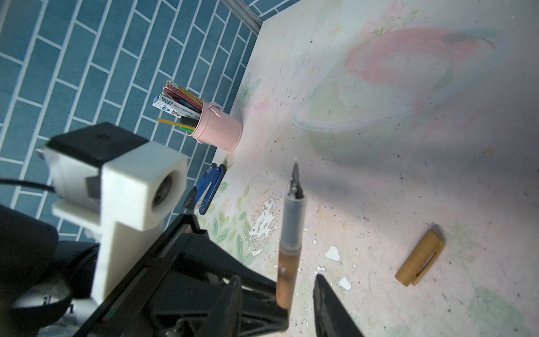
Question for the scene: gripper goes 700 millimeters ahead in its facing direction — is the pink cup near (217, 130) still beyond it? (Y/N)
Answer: N.
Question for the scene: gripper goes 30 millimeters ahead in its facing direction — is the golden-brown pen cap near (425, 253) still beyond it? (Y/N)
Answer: Y.
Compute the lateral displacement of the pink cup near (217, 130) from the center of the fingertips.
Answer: 14.0 centimeters to the left.
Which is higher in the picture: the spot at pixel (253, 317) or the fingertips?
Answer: The fingertips.
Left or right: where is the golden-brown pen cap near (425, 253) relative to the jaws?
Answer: Right.
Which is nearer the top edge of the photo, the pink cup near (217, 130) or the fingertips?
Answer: The pink cup near (217, 130).
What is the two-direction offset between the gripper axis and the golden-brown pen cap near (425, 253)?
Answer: 14.8 centimeters to the right; 5.8 centimeters down.
